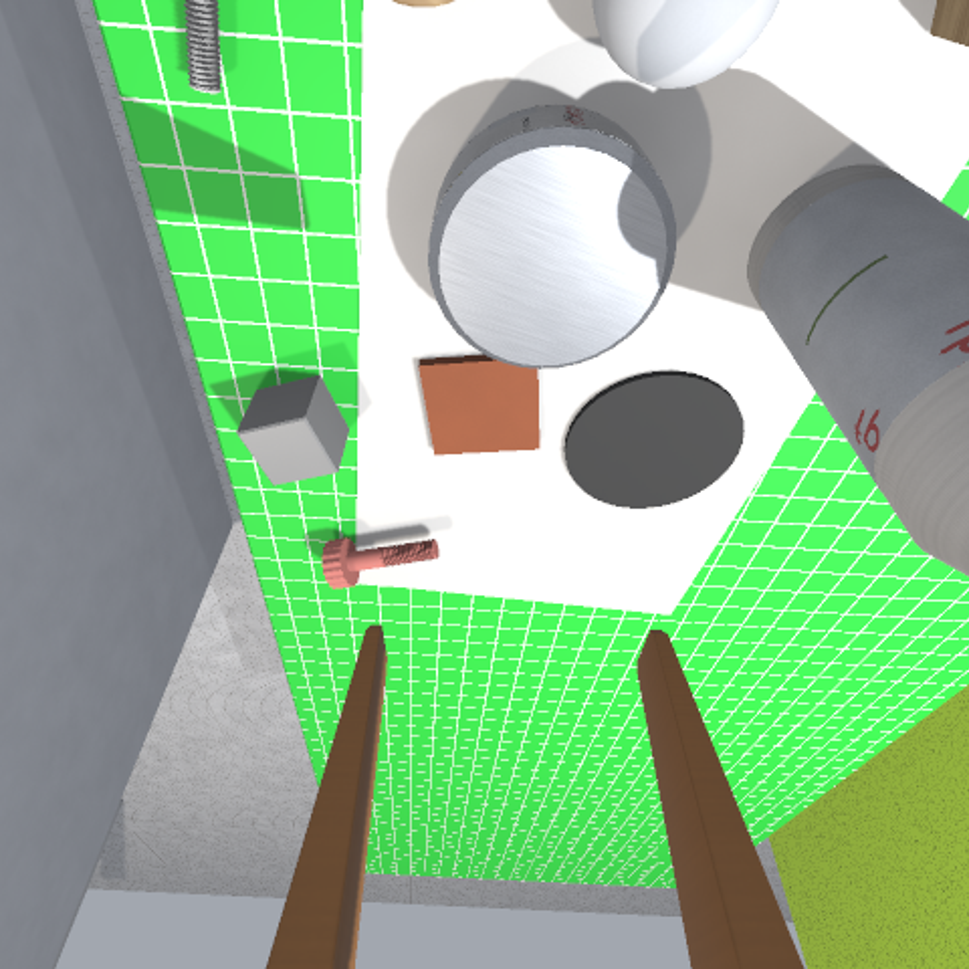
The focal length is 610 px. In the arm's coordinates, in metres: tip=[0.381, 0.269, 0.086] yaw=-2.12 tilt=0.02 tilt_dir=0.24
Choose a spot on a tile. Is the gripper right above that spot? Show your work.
Tile: pixel (479, 404)
Where the gripper would land: (503, 318)
Offset right in the image ≈ -0.009 m
Offset up in the image ≈ -0.060 m
Image right, in the arm's axes = (cos(yaw), sin(yaw)) = (cos(-2.12), sin(-2.12)) = (-0.522, -0.853)
Image up, in the arm's axes = (-sin(yaw), cos(yaw)) = (0.853, -0.522)
Move = offset right × image right + offset up × image up = -0.009 × (-0.522, -0.853) + (-0.060) × (0.853, -0.522) = (-0.046, 0.039) m
New position = tip + move = (0.381, 0.269) + (-0.046, 0.039) = (0.335, 0.308) m
Distance to move = √((-0.046)² + 0.039²) = 0.060 m
Lined up (within 0.02 m)? 0.060 ≥ 0.02, so no
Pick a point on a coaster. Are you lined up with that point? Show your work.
Coaster: pixel (655, 439)
Where the gripper would land: (503, 318)
Offset right in the image ≈ 0.078 m
Offset up in the image ≈ -0.080 m
Image right, in the arm's axes = (cos(yaw), sin(yaw)) = (cos(-2.12), sin(-2.12)) = (-0.522, -0.853)
Image up, in the arm's axes = (-sin(yaw), cos(yaw)) = (0.853, -0.522)
Move = offset right × image right + offset up × image up = 0.078 × (-0.522, -0.853) + (-0.080) × (0.853, -0.522) = (-0.109, -0.025) m
New position = tip + move = (0.381, 0.269) + (-0.109, -0.025) = (0.272, 0.244) m
Distance to move = √((-0.109)² + (-0.025)²) = 0.112 m
Lined up (within 0.02 m)? 0.112 ≥ 0.02, so no
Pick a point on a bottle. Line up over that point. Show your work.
Bottle: pixel (955, 384)
Where the gripper would land: (503, 318)
Offset right in the image ≈ 0.101 m
Offset up in the image ≈ 0.031 m, after correcting for the viewing angle (in raw pixels, the point is below the landing spot)
Image right, in the arm's axes = (cos(yaw), sin(yaw)) = (cos(-2.12), sin(-2.12)) = (-0.522, -0.853)
Image up, in the arm's axes = (-sin(yaw), cos(yaw)) = (0.853, -0.522)
Move = offset right × image right + offset up × image up = 0.101 × (-0.522, -0.853) + 0.031 × (0.853, -0.522) = (-0.026, -0.102) m
New position = tip + move = (0.381, 0.269) + (-0.026, -0.102) = (0.355, 0.167) m
Distance to move = √((-0.026)² + (-0.102)²) = 0.105 m
Lined up to begin with (within 0.02 m)? 0.105 ≥ 0.02, so no
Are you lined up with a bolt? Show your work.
Bolt: pixel (350, 562)
Where the gripper would land: (503, 318)
Offset right in the image ≈ -0.080 m
Offset up in the image ≈ -0.166 m
Image right, in the arm's axes = (cos(yaw), sin(yaw)) = (cos(-2.12), sin(-2.12)) = (-0.522, -0.853)
Image up, in the arm's axes = (-sin(yaw), cos(yaw)) = (0.853, -0.522)
Move = offset right × image right + offset up × image up = -0.080 × (-0.522, -0.853) + (-0.166) × (0.853, -0.522) = (-0.100, 0.155) m
New position = tip + move = (0.381, 0.269) + (-0.100, 0.155) = (0.281, 0.424) m
Distance to move = √((-0.100)² + 0.155²) = 0.184 m
Lined up (within 0.02 m)? 0.184 ≥ 0.02, so no
